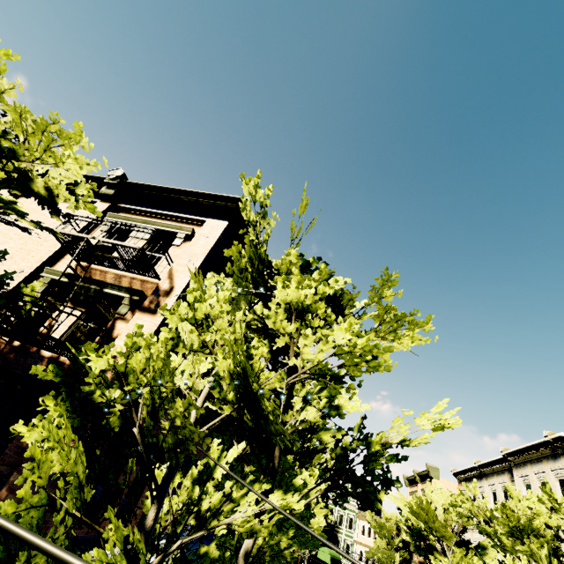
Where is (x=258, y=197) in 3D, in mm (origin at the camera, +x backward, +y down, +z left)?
(-6035, -1801, 500)

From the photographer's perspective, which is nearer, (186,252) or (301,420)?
(186,252)

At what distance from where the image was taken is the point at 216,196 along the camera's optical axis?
34.9 feet

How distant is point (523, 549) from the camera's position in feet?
39.5

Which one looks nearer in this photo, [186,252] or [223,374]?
[223,374]

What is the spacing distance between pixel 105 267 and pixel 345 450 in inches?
352

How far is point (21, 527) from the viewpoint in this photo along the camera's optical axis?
90cm

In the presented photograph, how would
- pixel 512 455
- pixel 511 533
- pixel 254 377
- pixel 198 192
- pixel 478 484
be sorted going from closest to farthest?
pixel 254 377 → pixel 198 192 → pixel 511 533 → pixel 512 455 → pixel 478 484

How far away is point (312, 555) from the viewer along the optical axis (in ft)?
138

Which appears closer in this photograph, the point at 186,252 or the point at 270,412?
the point at 270,412

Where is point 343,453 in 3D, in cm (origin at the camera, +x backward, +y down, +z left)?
(-456, 277, -99)

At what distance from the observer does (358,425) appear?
5.20m

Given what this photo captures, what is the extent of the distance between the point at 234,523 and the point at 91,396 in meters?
2.70

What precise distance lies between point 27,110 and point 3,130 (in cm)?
143

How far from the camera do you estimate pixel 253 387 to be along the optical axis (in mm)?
4492

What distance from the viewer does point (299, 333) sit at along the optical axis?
483 centimetres

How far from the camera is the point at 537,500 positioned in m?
11.3

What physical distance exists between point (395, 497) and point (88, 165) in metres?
27.8

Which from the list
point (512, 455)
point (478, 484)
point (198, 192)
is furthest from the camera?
point (478, 484)

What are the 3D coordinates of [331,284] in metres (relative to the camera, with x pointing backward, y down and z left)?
(-4.71, 0.04, -0.83)

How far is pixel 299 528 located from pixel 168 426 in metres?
7.46

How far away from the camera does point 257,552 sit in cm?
538

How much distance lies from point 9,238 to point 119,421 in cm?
1052
